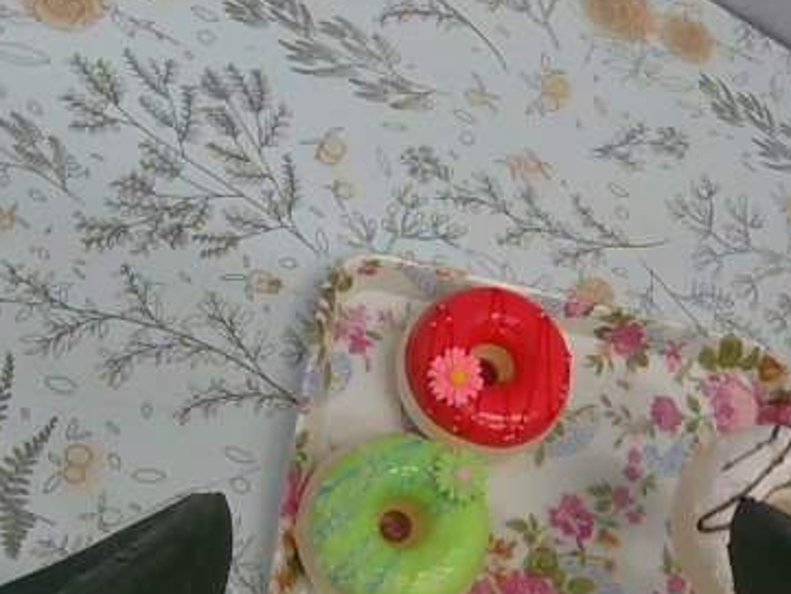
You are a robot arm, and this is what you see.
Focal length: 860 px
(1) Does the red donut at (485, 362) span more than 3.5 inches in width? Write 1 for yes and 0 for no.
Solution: 0
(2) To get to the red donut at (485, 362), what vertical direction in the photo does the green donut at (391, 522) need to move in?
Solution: up
